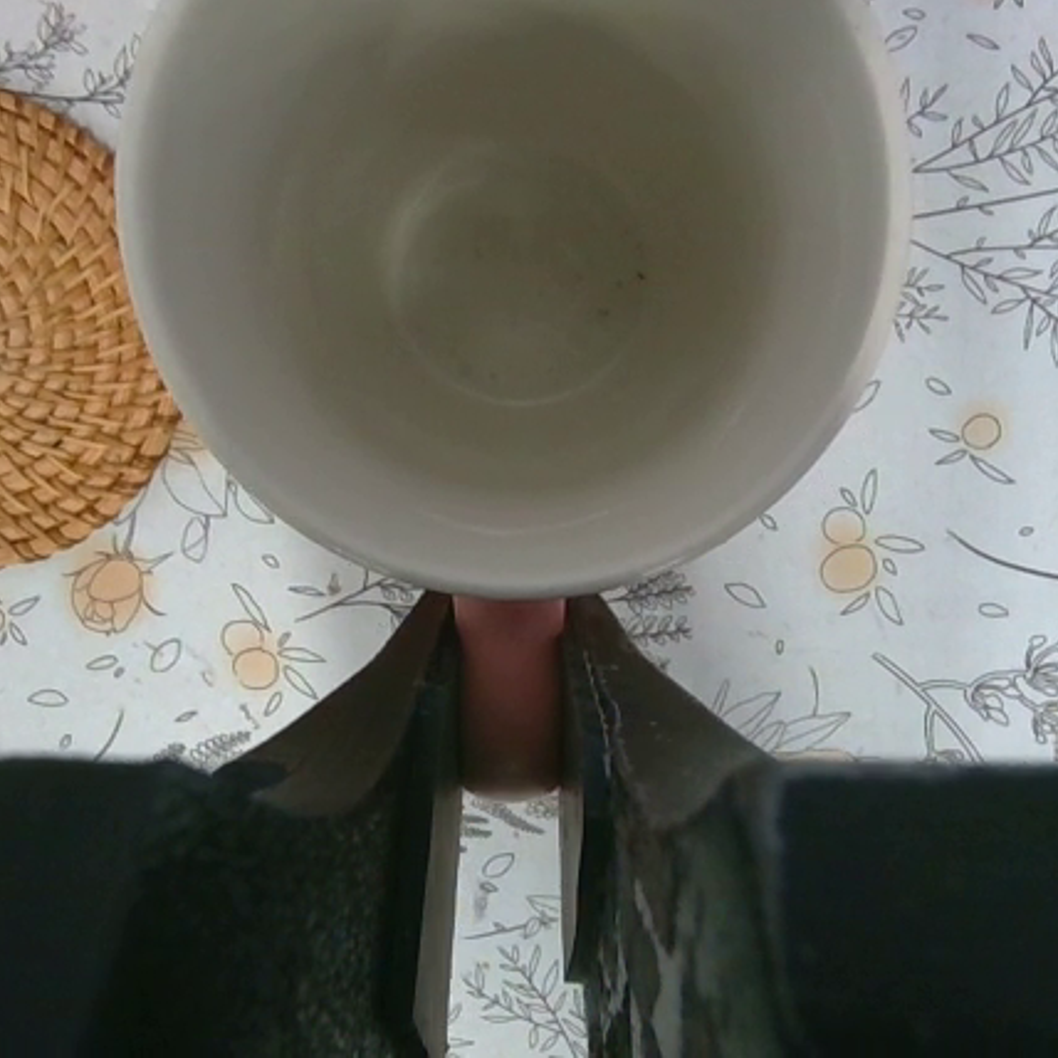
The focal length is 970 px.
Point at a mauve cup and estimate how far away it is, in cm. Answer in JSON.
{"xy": [517, 194], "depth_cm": 13.8}
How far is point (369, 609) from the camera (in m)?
0.22
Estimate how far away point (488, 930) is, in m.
0.23
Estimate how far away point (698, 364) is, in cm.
11.9
